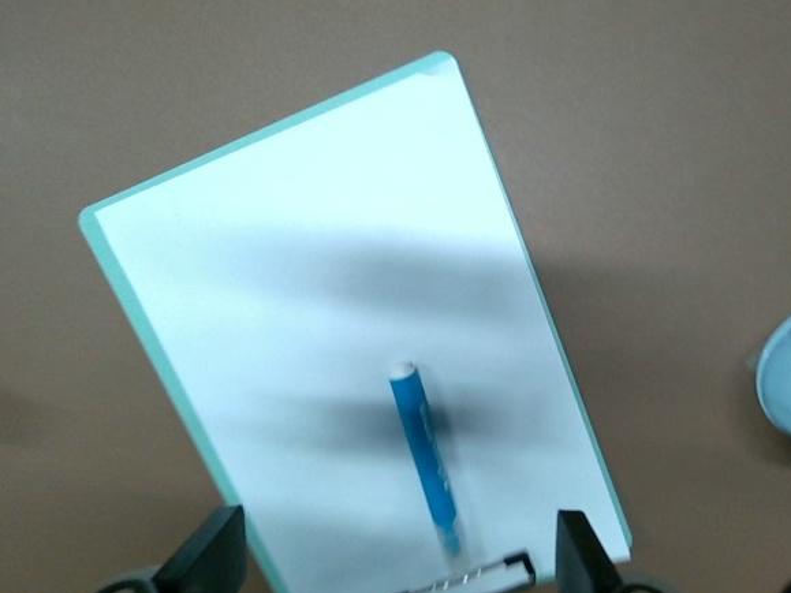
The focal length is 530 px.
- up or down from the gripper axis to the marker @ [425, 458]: down
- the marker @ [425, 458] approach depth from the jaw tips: 13.4 cm
